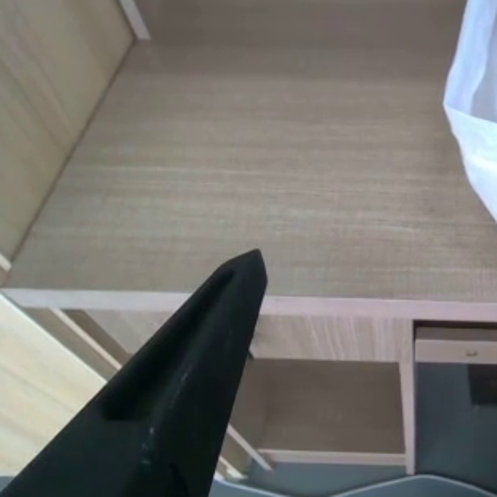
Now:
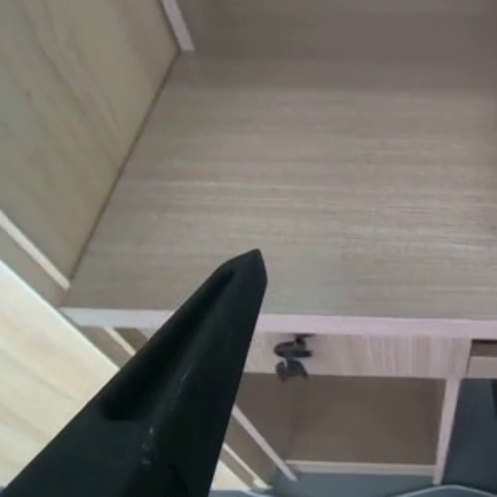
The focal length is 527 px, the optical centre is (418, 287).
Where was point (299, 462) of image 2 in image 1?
[271, 451]
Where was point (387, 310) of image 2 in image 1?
[319, 290]
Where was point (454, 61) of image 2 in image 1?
[407, 49]
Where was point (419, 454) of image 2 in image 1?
[391, 443]
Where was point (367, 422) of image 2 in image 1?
[340, 411]
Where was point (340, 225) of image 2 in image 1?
[281, 208]
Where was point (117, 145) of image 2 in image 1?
[65, 130]
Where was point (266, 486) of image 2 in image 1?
[241, 475]
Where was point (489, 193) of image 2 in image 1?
[431, 177]
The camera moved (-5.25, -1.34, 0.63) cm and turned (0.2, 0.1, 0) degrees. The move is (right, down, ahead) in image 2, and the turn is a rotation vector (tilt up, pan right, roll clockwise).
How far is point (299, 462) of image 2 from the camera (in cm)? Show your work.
In image 1: (271, 451)
Lens distortion: small
Corrected for the turn = (271, 451) rotated by (-0.2, -0.1, 0) degrees = (270, 453)
Disparity in x = 270 − 299 = -29 px
Pixels from centre = 270 − 418 = -148 px
Depth = (focal length × move right − pixels from centre × move ahead) / disparity = (527 × (-5.25) − (-148) × 0.63) / (-29) = (-2766.75 − (-93.24)) / (-29) = -2673.51 / (-29) = 92.2 cm
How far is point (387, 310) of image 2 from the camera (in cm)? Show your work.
In image 1: (319, 290)
Lens distortion: small
Corrected for the turn = (319, 290) rotated by (-0.2, -0.1, 0) degrees = (318, 292)
Disparity in x = 318 − 387 = -69 px
Pixels from centre = 318 − 418 = -100 px
Depth = (focal length × move right − pixels from centre × move ahead) / disparity = (527 × (-5.25) − (-100) × 0.63) / (-69) = (-2766.75 − (-63)) / (-69) = -2703.75 / (-69) = 39.2 cm
